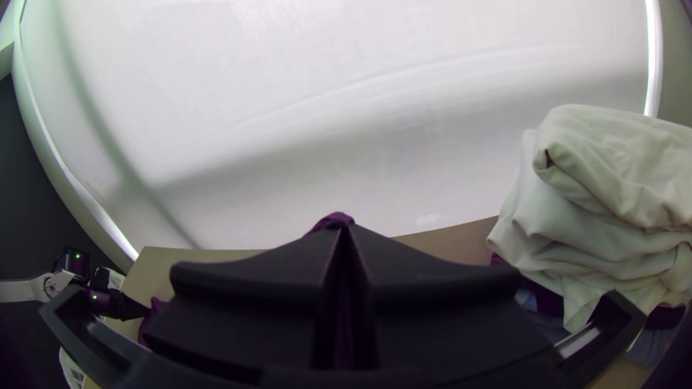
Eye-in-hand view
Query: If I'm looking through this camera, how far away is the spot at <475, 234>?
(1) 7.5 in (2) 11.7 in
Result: 2
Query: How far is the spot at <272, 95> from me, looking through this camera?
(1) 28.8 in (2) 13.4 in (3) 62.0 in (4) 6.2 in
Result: 2
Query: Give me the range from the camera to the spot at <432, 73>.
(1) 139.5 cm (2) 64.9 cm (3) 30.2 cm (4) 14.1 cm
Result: 3
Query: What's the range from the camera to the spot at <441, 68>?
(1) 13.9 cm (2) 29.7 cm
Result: 2
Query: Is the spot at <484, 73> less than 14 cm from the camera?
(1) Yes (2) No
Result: 2
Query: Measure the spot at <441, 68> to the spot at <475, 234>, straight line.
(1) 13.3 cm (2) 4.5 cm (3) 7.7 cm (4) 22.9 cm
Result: 4
